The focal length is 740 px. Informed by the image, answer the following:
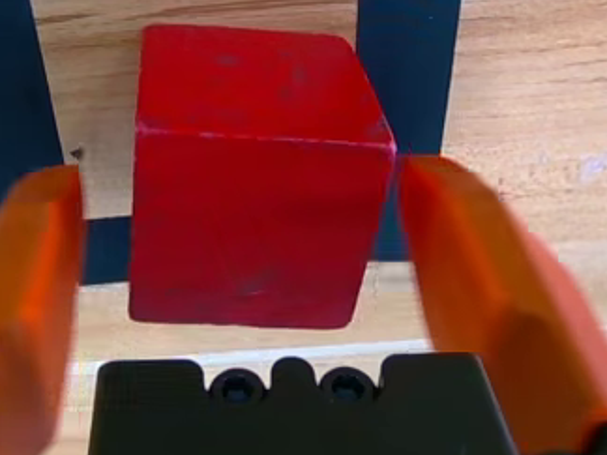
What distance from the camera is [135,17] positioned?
13.5 cm

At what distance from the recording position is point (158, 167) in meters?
0.106

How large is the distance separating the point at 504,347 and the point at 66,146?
0.310ft

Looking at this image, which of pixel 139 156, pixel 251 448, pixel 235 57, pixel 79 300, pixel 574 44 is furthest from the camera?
pixel 79 300

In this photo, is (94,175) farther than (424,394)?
Yes

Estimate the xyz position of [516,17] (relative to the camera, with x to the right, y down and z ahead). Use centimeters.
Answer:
(4.1, -4.1, 14.7)

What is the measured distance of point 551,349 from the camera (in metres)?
0.101

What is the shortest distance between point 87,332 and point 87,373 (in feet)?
0.049

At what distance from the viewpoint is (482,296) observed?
4.29 inches

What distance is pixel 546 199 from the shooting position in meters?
0.178

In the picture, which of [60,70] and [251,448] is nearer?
[251,448]

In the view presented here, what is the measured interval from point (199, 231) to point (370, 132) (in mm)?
30

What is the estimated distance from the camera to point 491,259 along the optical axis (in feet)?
0.367

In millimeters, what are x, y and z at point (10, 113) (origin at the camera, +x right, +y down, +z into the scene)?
(-60, -23, 143)

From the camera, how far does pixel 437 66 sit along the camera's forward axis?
0.497ft

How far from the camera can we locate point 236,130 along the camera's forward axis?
106 mm

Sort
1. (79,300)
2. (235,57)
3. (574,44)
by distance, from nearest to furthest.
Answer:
(235,57), (574,44), (79,300)

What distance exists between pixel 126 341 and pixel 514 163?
103 mm

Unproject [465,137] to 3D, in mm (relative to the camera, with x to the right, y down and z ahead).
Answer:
(34, -20, 164)

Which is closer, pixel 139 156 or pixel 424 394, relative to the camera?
pixel 424 394

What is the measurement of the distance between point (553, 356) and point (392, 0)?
0.073m

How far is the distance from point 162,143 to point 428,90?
0.231 ft

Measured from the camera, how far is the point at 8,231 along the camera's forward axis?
110 mm
